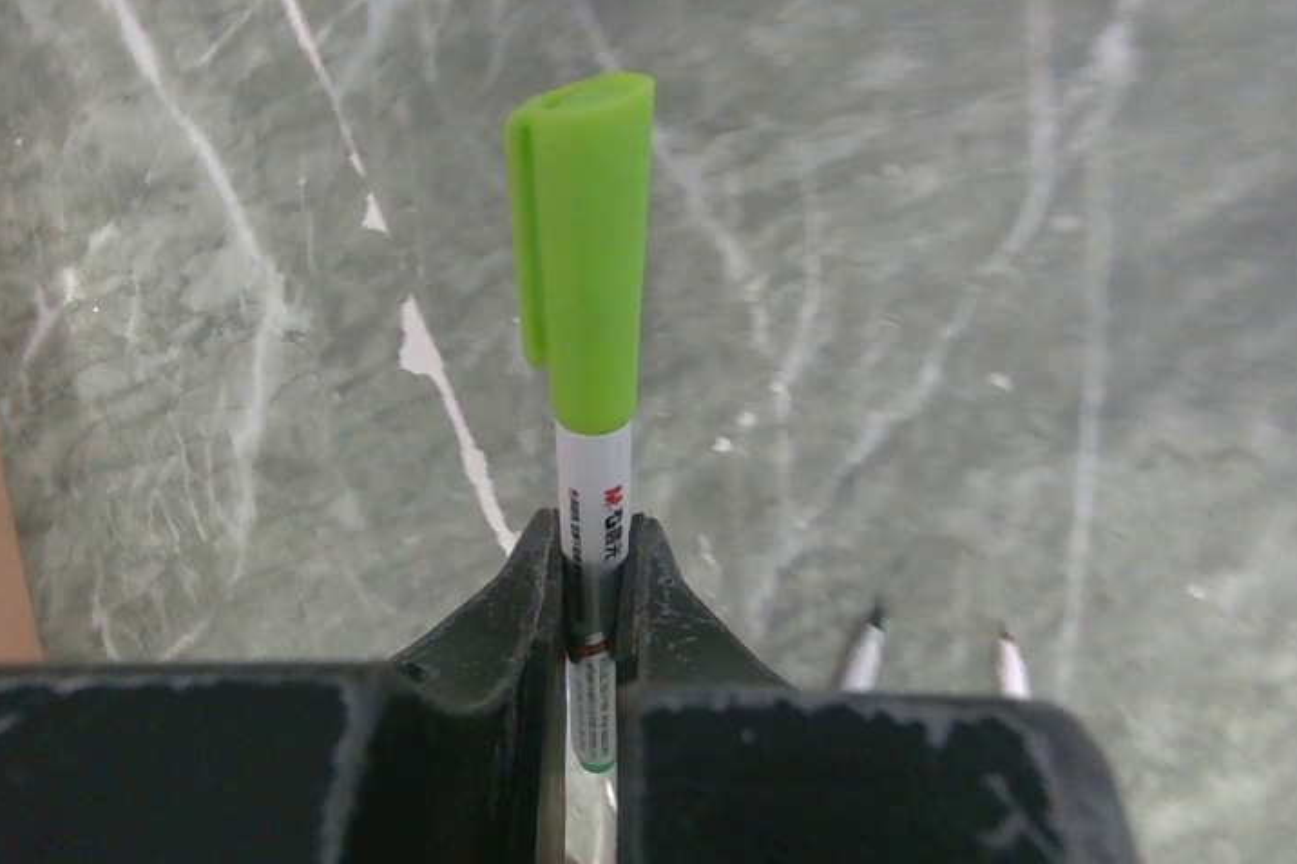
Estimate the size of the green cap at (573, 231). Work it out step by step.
Actual size ~ 4.0 cm
Edges: (564, 425), (581, 82)
Apparent size = sqrt((581 - 564)**2 + (425 - 82)**2) = 343 px
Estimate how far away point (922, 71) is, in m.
0.235
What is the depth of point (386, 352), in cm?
21.6
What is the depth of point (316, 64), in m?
0.206
